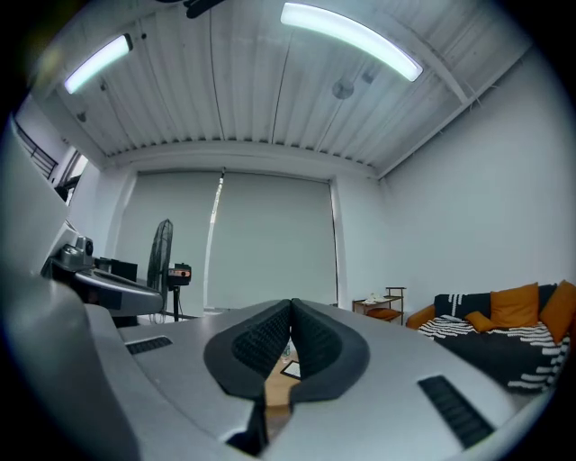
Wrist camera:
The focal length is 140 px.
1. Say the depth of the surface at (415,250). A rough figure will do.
170 centimetres
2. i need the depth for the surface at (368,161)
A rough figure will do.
230 centimetres
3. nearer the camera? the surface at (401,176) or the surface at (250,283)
the surface at (250,283)
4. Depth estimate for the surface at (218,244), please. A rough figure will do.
172 centimetres
